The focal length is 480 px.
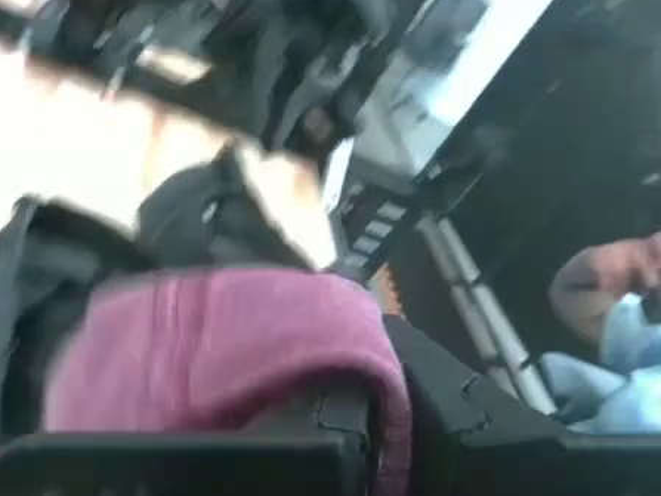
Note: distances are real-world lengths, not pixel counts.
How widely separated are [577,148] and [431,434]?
252.7 cm

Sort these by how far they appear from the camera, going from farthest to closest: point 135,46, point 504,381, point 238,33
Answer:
point 504,381, point 135,46, point 238,33

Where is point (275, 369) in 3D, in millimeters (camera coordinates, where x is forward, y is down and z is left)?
(73, 19, 8)

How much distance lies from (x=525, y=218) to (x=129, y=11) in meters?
2.26

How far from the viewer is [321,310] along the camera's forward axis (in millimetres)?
84

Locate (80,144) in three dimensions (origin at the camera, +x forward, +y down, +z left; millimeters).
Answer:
(534, -115, 278)

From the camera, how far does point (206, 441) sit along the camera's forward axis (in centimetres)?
3.5

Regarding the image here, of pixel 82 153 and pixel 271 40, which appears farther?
pixel 82 153

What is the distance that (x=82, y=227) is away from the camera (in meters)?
0.36

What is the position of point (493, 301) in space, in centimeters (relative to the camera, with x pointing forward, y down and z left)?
(255.4, 28.6, -87.1)

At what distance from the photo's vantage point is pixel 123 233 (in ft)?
1.24

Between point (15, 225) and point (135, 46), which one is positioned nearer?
point (15, 225)

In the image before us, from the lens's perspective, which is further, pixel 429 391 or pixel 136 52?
pixel 136 52

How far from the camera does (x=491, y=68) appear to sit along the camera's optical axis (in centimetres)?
345.1

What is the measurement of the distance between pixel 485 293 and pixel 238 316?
267.6 cm

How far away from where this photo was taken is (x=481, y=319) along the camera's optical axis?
2.48 meters

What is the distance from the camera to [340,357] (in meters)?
0.07

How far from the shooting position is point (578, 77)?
233.2 cm

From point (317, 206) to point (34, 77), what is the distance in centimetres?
38.8

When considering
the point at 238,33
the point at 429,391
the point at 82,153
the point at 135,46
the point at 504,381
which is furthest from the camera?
the point at 504,381

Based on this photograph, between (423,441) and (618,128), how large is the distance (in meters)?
2.43

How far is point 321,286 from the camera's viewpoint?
0.297ft

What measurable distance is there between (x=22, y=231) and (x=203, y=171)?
245 millimetres
